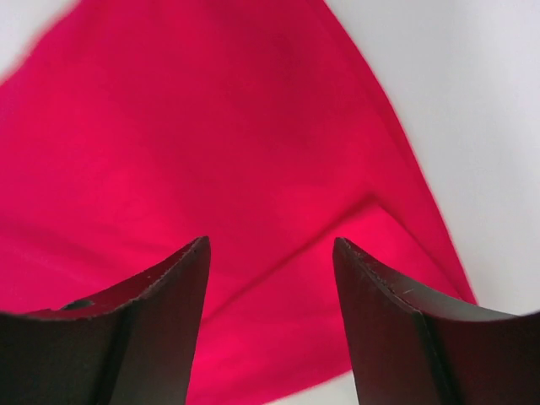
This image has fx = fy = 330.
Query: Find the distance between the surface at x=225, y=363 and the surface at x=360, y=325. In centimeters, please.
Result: 24.1 centimeters
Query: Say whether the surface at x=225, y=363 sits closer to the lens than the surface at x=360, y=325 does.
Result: no
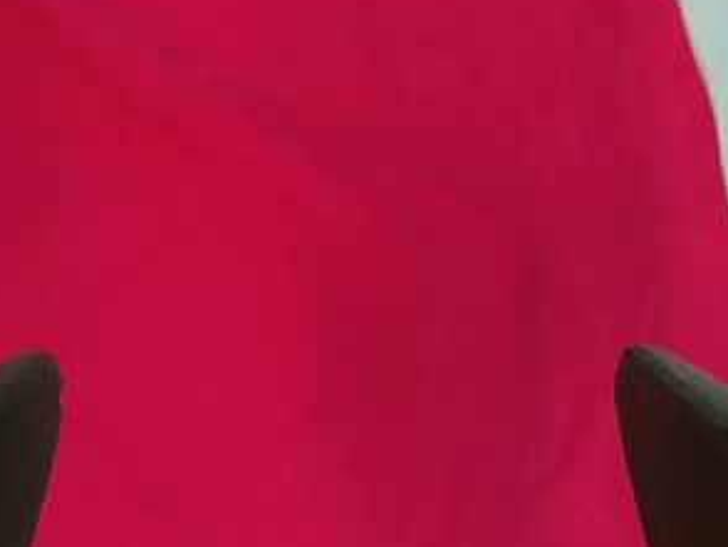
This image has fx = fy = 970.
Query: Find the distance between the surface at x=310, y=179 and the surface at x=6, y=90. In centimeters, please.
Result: 13.7 centimeters
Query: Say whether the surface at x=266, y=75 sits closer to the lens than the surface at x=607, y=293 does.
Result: yes
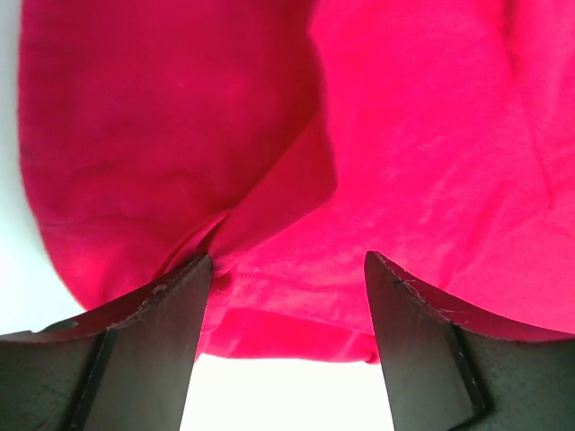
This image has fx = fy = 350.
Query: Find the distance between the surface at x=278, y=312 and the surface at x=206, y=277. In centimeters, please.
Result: 6.2 centimeters
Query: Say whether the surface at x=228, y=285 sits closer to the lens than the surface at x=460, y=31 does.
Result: no
